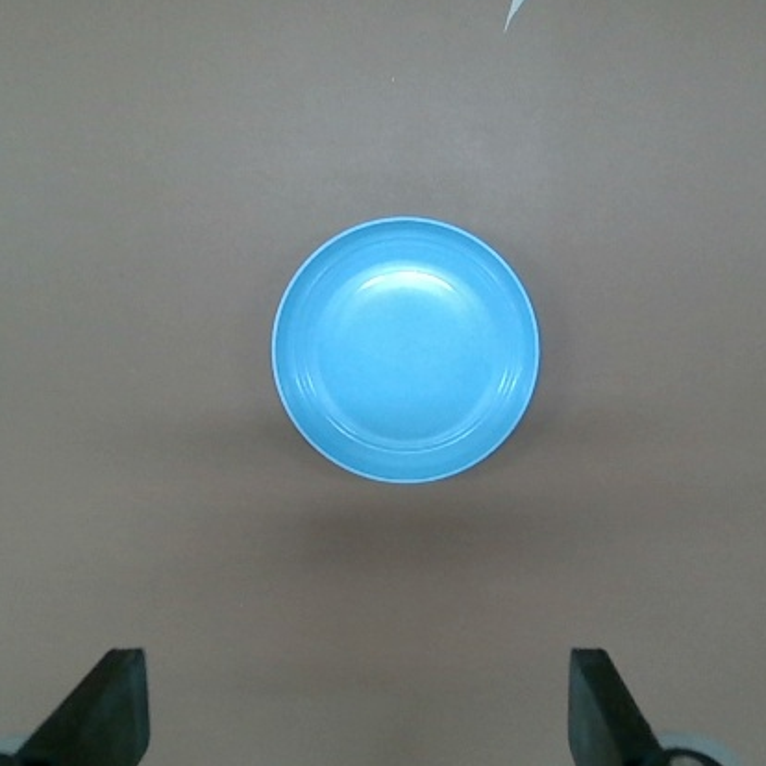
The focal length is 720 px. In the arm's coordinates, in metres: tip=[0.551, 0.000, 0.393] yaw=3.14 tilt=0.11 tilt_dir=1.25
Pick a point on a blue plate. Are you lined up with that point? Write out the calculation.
Blue plate: pixel (406, 337)
Going straight down, the gripper lands at: (409, 374)
Error right in the image ≈ -0.003 m
Error up in the image ≈ 0.028 m
Image right, in the arm's axes = (cos(yaw), sin(yaw)) = (cos(3.14), sin(3.14)) = (-1.000, 0.002)
Image up, in the arm's axes = (-sin(yaw), cos(yaw)) = (-0.002, -1.000)
Move = error right · image right + error up · image up = -0.003 · (-1.000, 0.002) + 0.028 · (-0.002, -1.000) = (0.003, -0.028) m
Goal = tip + move = (0.551, 0.000) + (0.003, -0.028) = (0.554, -0.028) m
Distance to move = √(0.003² + (-0.028)²) = 0.028 m
Lined up (within 0.02 m)? 0.028 ≥ 0.02, so no
